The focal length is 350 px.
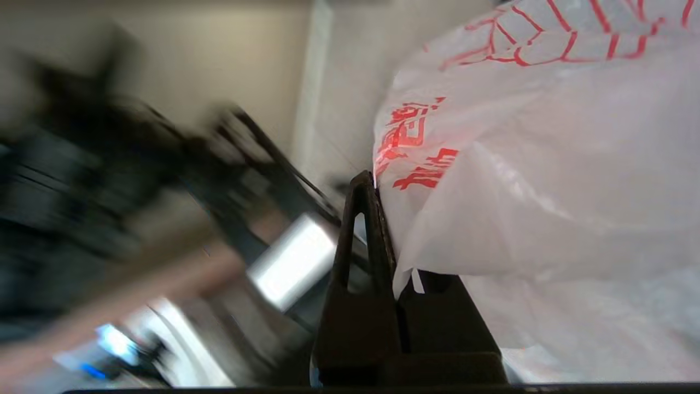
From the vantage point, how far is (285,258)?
1.502 ft

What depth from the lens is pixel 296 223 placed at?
46.1 cm

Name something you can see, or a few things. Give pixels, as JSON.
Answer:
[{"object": "new bag", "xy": [525, 181]}]
